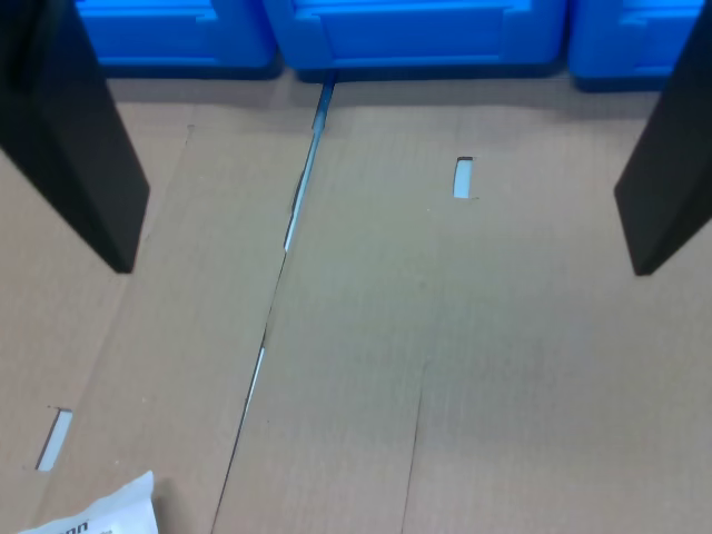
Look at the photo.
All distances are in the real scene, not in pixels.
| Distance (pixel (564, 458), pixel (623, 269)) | 9.2 cm. |
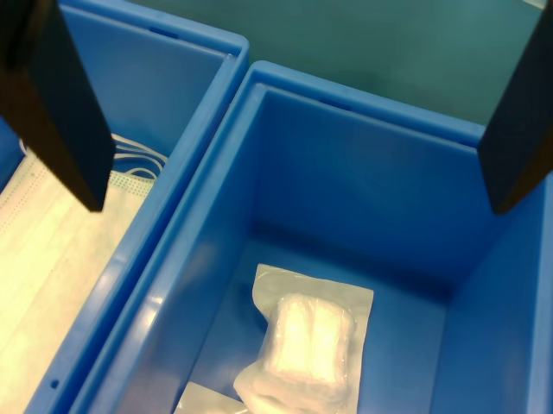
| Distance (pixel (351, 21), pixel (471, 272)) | 16.8 cm. |
